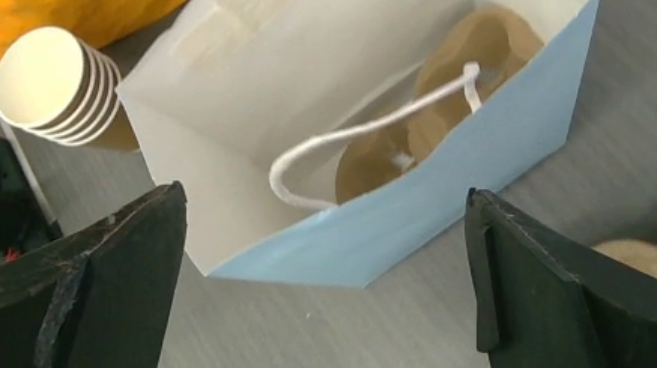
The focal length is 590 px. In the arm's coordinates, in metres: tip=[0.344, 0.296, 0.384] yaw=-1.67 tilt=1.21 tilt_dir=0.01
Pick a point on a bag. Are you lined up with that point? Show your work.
Bag: pixel (311, 32)
Where the gripper would land if lowered vertically: (448, 285)
Gap right in the image ≈ -0.062 m
Gap up in the image ≈ 0.146 m
Image right, in the arm's axes = (cos(yaw), sin(yaw)) = (cos(-1.67), sin(-1.67)) = (-0.099, -0.995)
Image up, in the arm's axes = (-sin(yaw), cos(yaw)) = (0.995, -0.099)
Move = gap right × image right + gap up × image up = -0.062 × (-0.099, -0.995) + 0.146 × (0.995, -0.099) = (0.151, 0.047) m
Goal = tip + move = (0.344, 0.296) + (0.151, 0.047) = (0.495, 0.343) m
Distance to move = √(0.151² + 0.047²) = 0.158 m
Lined up (within 0.02 m)? 0.158 ≥ 0.02, so no
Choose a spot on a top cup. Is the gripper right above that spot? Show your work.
Top cup: pixel (38, 80)
Where the gripper would land if lowered vertically: (448, 285)
Gap right in the image ≈ -0.311 m
Gap up in the image ≈ 0.158 m
Image right, in the arm's axes = (cos(yaw), sin(yaw)) = (cos(-1.67), sin(-1.67)) = (-0.099, -0.995)
Image up, in the arm's axes = (-sin(yaw), cos(yaw)) = (0.995, -0.099)
Move = gap right × image right + gap up × image up = -0.311 × (-0.099, -0.995) + 0.158 × (0.995, -0.099) = (0.188, 0.294) m
Goal = tip + move = (0.344, 0.296) + (0.188, 0.294) = (0.532, 0.590) m
Distance to move = √(0.188² + 0.294²) = 0.349 m
Lined up (within 0.02 m)? 0.349 ≥ 0.02, so no
